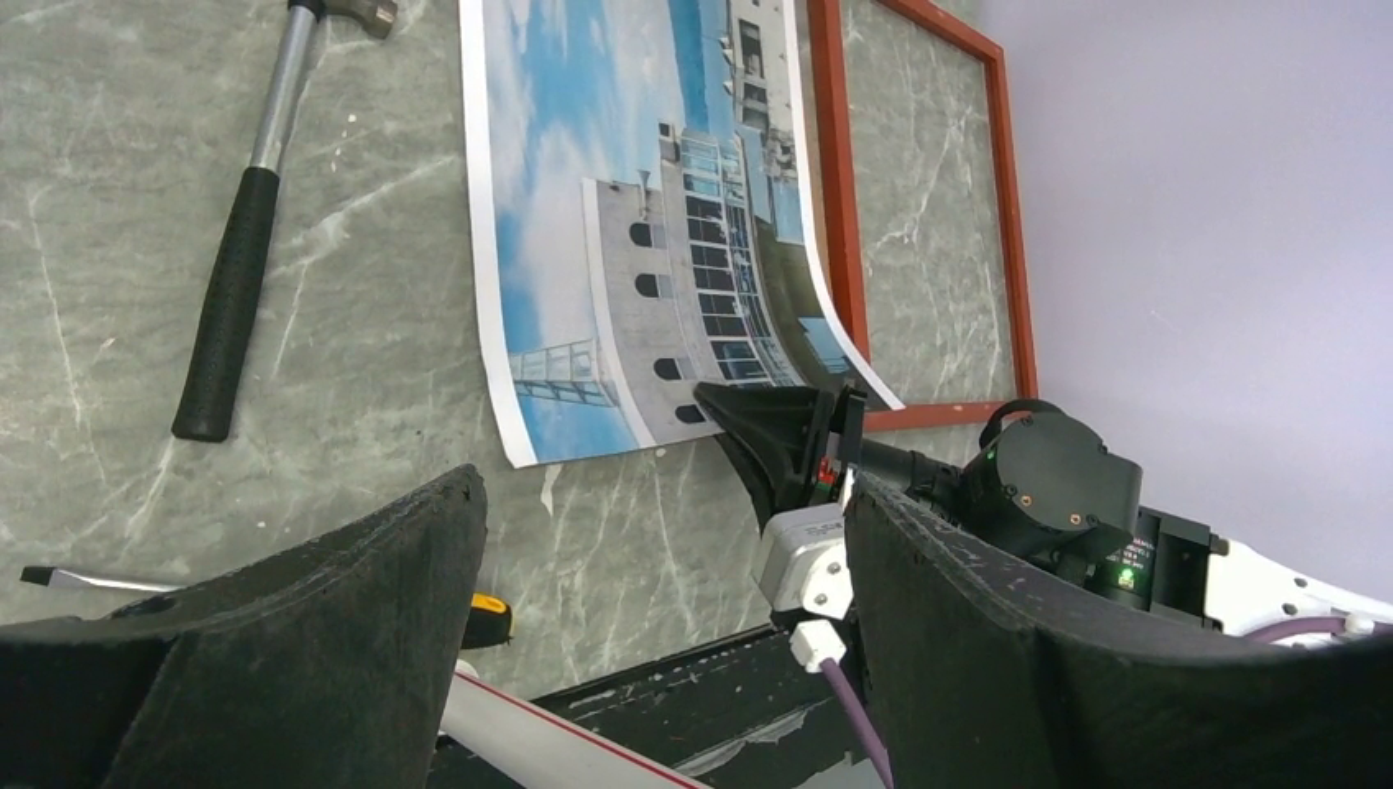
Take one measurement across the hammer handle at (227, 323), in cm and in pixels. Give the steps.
Actual size ≈ 12.7 cm
Edge pixels: (197, 439), (267, 170)
Apparent size = √((267 - 197)² + (439 - 170)²) = 278 px
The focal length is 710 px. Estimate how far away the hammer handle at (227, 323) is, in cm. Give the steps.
Distance = focal length × actual size / apparent size = 710 × 12.7 / 278 = 32.4 cm
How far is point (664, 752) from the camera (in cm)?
45.8
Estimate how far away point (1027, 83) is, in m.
0.838
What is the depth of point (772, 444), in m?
0.397
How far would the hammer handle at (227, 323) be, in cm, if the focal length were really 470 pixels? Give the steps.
Distance = focal length × actual size / apparent size = 470 × 12.7 / 278 = 21.5 cm
